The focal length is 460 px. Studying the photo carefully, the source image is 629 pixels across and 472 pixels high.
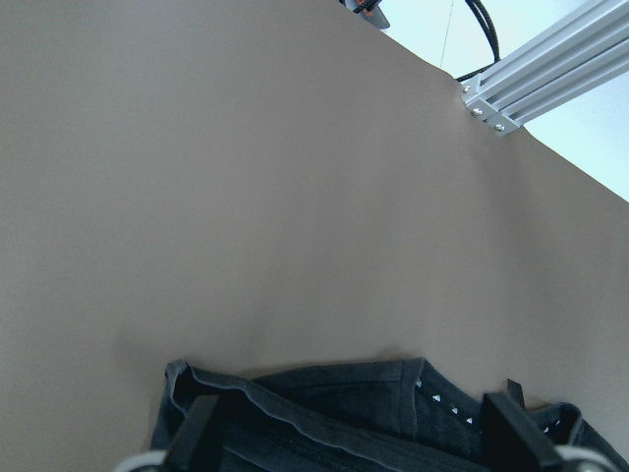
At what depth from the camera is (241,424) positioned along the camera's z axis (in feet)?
1.018

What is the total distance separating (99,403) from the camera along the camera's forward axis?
27.3cm

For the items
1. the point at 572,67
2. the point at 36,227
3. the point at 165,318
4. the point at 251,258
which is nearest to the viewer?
the point at 36,227

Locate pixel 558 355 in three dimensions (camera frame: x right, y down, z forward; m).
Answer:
(0.253, 0.121, 0.474)

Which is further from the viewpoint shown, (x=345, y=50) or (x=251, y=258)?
(x=345, y=50)

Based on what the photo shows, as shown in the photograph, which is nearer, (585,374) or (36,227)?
(36,227)

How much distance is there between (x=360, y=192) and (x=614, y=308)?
0.367 m

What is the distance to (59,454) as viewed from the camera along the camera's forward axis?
0.260 m

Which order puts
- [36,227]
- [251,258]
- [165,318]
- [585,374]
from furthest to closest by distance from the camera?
[585,374] → [251,258] → [165,318] → [36,227]

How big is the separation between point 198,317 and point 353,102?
228 millimetres

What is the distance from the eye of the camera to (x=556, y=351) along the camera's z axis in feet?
1.552

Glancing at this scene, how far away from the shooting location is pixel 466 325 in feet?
1.370

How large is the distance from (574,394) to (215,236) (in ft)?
1.342

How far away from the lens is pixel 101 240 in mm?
281

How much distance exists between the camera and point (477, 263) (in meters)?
0.436

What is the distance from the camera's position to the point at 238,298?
12.44 inches

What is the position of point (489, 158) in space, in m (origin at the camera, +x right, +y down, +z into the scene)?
(0.181, -0.082, 0.473)

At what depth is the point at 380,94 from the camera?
0.422 meters

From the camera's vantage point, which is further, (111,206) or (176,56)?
(176,56)

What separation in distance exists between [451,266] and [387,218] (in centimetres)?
8.0

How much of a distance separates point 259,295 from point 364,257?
9.7 cm

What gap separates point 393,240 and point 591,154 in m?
0.453

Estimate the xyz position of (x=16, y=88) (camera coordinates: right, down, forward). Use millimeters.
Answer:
(-182, -92, 277)
